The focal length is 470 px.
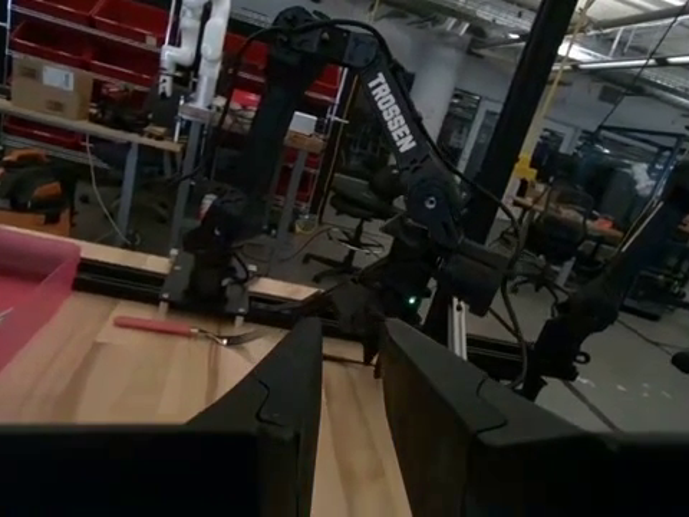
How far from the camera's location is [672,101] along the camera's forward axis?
4.795 metres

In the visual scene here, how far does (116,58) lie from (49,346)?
360.9 cm

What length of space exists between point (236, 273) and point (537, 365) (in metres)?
0.522

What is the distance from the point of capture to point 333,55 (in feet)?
1.796

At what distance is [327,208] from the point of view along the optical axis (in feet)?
12.309

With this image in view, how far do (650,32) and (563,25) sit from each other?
527.0cm

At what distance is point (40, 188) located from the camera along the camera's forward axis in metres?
2.002

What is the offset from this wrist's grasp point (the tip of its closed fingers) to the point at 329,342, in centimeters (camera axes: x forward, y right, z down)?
(57.6, -2.7, 10.4)

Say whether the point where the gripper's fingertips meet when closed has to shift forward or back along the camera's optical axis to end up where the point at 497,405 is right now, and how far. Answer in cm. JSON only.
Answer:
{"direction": "back", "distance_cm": 4.3}

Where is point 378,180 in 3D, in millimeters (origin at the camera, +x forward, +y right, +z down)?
(3433, 240, -572)

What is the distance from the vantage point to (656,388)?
3.134 m

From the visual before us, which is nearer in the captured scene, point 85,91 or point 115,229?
point 85,91

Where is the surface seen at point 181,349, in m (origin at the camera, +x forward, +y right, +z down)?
(0.557, -0.200, 0.111)

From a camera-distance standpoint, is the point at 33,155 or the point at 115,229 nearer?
the point at 33,155

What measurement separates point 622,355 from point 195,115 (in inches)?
134.04

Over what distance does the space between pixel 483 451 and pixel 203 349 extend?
55.5 centimetres

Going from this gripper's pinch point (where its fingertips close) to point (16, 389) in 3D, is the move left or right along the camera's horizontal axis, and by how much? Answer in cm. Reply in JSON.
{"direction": "left", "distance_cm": 31.4}

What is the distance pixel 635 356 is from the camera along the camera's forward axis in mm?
3644

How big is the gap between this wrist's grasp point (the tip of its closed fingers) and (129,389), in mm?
435

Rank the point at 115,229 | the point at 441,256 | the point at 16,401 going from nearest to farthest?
the point at 16,401
the point at 441,256
the point at 115,229

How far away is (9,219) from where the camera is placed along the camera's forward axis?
6.185ft

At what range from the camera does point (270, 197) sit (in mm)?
691

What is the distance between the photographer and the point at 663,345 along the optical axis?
3.988 m

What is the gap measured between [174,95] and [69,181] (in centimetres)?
68.3

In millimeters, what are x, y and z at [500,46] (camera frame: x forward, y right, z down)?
(4938, 1616, -2210)

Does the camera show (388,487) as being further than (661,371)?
No

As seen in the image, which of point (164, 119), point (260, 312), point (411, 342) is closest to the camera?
point (411, 342)
